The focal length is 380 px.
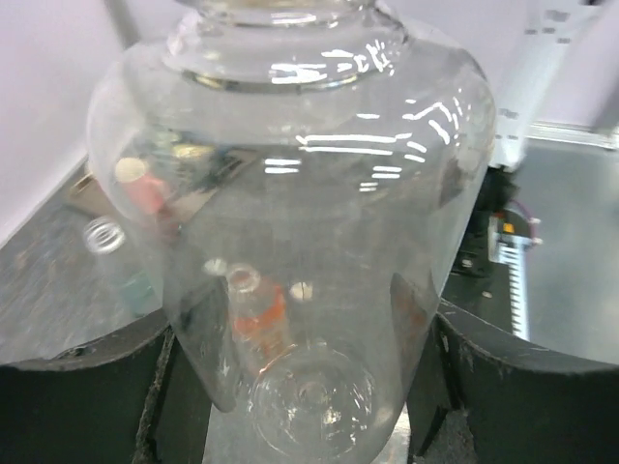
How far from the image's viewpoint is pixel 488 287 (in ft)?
1.78

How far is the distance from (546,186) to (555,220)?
8.3 cm

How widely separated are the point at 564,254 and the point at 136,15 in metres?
0.95

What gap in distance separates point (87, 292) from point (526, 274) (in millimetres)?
664

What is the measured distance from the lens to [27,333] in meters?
0.54

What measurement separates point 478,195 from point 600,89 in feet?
1.34

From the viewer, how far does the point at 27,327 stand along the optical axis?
0.55m

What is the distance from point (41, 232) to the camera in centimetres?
66.0

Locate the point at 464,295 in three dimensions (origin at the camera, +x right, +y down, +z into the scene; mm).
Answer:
(213, 88, 537)

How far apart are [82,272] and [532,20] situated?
0.70 m

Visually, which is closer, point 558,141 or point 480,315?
point 480,315

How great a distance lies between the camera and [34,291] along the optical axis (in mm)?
584

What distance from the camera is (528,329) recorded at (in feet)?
1.66

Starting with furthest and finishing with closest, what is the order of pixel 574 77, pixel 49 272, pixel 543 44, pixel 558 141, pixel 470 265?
1. pixel 558 141
2. pixel 574 77
3. pixel 49 272
4. pixel 470 265
5. pixel 543 44

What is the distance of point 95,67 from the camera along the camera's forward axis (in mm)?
798

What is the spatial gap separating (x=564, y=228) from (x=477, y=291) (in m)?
0.20

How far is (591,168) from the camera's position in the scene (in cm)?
68.9

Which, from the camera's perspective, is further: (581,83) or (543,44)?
(581,83)

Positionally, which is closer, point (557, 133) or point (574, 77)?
point (574, 77)

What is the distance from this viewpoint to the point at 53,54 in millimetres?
706

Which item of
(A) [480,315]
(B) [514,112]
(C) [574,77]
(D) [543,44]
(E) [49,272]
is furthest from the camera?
(C) [574,77]

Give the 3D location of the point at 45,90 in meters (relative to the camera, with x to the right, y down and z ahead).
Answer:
(-0.506, -0.270, 0.706)

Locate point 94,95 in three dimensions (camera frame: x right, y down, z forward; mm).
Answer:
(-475, -298, 809)
